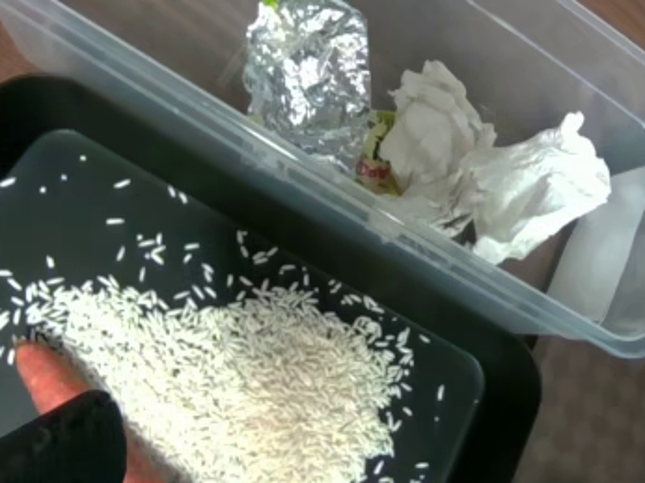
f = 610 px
which direction does the black tray near (43, 131) need to be dragged to reach the foil wrapper, right or left? Format: JSON

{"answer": "right"}

On screen, is the black tray near (43, 131) positioned down or up compared with the foil wrapper? Format: JSON

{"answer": "down"}

